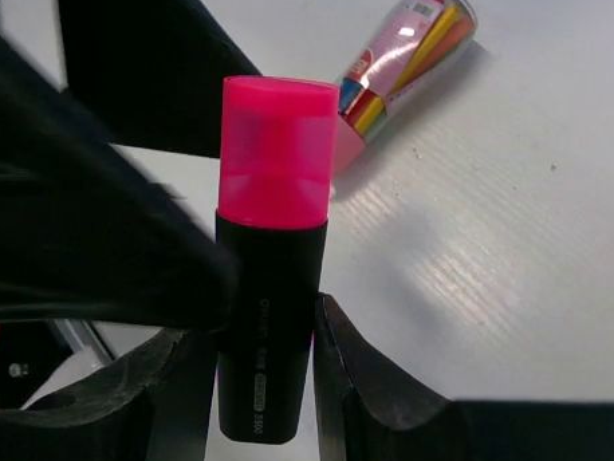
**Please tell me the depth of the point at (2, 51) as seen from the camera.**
approximately 72 mm

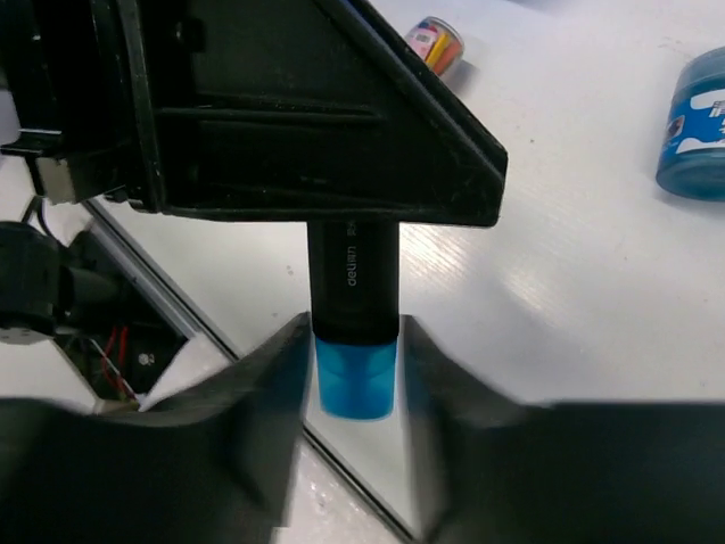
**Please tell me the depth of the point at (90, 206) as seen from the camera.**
approximately 509 mm

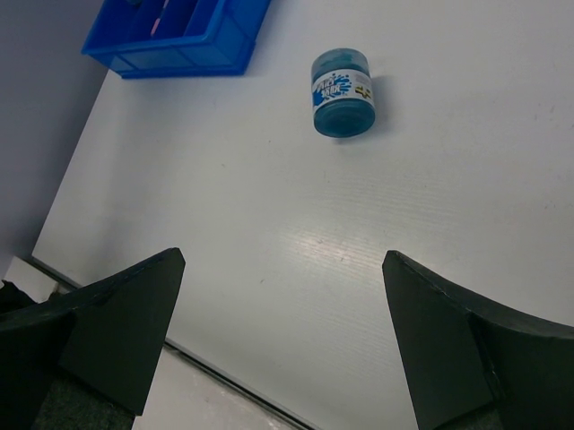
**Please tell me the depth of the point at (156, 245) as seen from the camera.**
approximately 511 mm

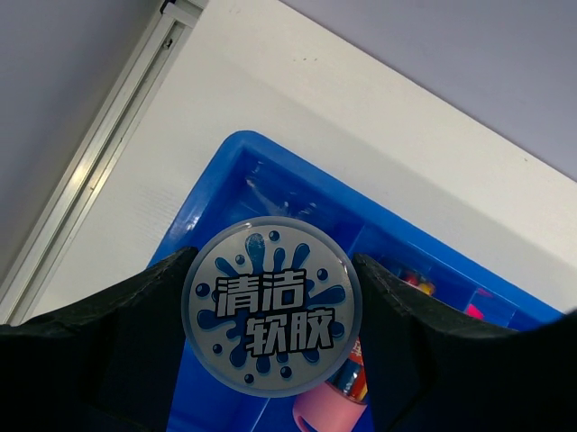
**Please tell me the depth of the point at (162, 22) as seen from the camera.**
approximately 276 mm

